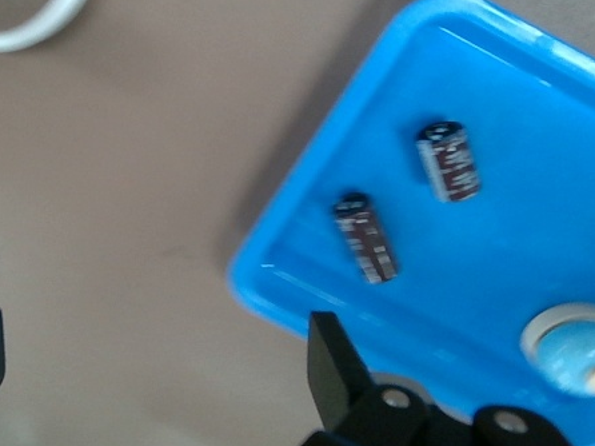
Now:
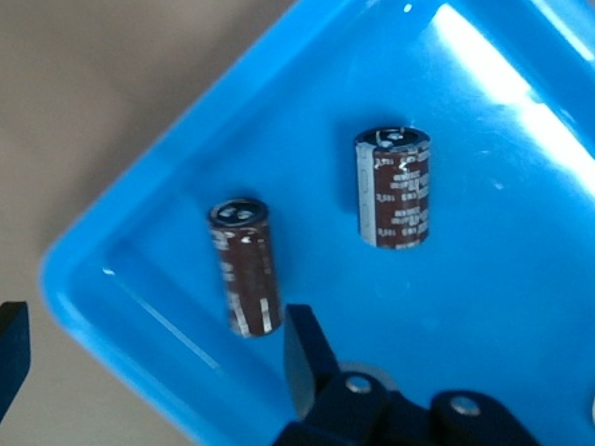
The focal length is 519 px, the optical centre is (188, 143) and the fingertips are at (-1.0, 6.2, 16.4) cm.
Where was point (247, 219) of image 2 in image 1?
[359, 207]
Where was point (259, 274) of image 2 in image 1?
[377, 240]
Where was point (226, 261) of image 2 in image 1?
[352, 237]
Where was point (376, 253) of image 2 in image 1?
[448, 206]
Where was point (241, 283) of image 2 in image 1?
[368, 249]
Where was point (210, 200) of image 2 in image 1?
[330, 201]
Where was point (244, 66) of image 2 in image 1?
[334, 113]
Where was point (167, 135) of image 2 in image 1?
[295, 168]
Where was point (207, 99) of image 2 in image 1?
[317, 141]
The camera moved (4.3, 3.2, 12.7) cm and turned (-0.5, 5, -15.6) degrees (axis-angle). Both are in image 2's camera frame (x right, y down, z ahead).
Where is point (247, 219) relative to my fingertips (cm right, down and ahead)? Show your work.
In image 1: (359, 207)
Lens distortion: small
Corrected for the turn = (359, 207) rotated by (0.5, -5, 15.6) degrees = (288, 238)
Parallax in x = 288 − 247 = 41 px
Pixels from centre = 288 − 188 = 100 px
Depth = (focal length × move right − pixels from centre × move ahead) ÷ parallax = (519 × 4.3 − 100 × 12.7) ÷ 41 = (2231.7 − 1270) ÷ 41 = 961.7 ÷ 41 = 23.5 cm
Right of the camera = (x − centre x) × depth ÷ focal length = (247 − 188) × 23.5 ÷ 519 = 2.7 cm
Down from the camera = (y − centre y) × depth ÷ focal length = (219 − 143) × 23.5 ÷ 519 = 3.4 cm
Offset = (right, down, depth) − fingertips = (2.7, 3.4, 23.5) − (-1.0, 6.2, 16.4) = (3.7, -2.8, 7.1) cm
Between the fingers? no
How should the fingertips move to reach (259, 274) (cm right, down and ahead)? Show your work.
In image 1: (377, 240)
Lens distortion: small
Corrected for the turn = (377, 240) rotated by (0.5, -5, 15.6) degrees = (296, 273)
Parallax in x = 296 − 259 = 37 px
Pixels from centre = 296 − 188 = 108 px
Depth = (focal length × move right − pixels from centre × move ahead) ÷ parallax = (519 × 4.3 − 108 × 12.7) ÷ 37 = (2231.7 − 1371.6) ÷ 37 = 860.1 ÷ 37 = 23.2 cm
Right of the camera = (x − centre x) × depth ÷ focal length = (259 − 188) × 23.2 ÷ 519 = 3.2 cm
Down from the camera = (y − centre y) × depth ÷ focal length = (274 − 143) × 23.2 ÷ 519 = 5.9 cm
Offset = (right, down, depth) − fingertips = (3.2, 5.9, 23.2) − (-1.0, 6.2, 16.4) = (4.2, -0.3, 6.8) cm
Between the fingers? no
